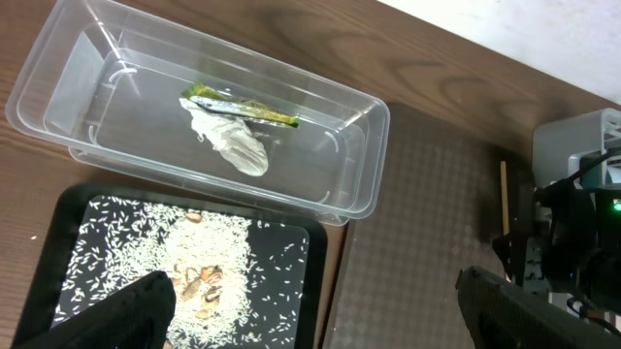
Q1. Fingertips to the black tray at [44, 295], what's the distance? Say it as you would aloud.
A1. Thirty-four centimetres

